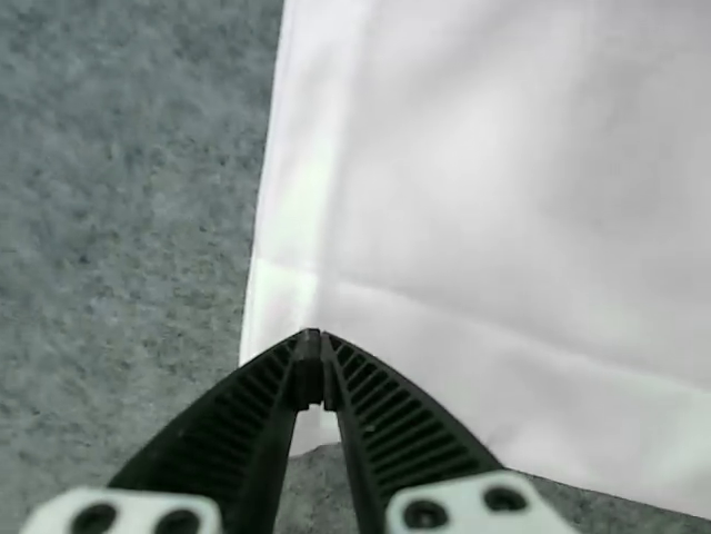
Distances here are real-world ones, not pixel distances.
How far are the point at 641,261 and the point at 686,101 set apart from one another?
0.041 m

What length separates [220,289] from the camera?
0.461 feet

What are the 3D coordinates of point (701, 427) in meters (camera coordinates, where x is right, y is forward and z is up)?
(0.105, 0.148, -0.048)

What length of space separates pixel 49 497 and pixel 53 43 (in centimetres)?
13.6

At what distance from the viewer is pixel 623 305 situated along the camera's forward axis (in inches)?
5.42

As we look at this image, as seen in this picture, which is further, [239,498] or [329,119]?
[329,119]

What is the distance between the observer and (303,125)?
12.7 cm

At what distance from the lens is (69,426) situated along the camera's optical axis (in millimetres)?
155

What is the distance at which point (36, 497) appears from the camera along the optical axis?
0.534ft

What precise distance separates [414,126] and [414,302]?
47 millimetres

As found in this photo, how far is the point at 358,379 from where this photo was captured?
0.356 feet

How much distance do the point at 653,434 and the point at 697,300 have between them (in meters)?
0.042

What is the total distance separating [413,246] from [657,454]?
3.85 inches

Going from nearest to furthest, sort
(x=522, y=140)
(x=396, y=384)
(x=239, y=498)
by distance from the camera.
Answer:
(x=239, y=498), (x=396, y=384), (x=522, y=140)

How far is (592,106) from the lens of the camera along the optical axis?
0.123 meters

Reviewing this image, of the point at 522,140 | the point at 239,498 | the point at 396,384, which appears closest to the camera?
the point at 239,498

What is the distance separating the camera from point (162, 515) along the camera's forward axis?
7.0 centimetres

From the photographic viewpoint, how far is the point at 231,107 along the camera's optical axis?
12.6 centimetres

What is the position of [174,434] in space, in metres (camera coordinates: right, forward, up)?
(-0.030, 0.089, -0.030)

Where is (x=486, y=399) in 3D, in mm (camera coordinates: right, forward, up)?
(41, 147, -40)

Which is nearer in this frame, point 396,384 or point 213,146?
point 396,384

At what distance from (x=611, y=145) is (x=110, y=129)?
125 millimetres

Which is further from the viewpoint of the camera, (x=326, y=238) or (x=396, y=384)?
(x=326, y=238)
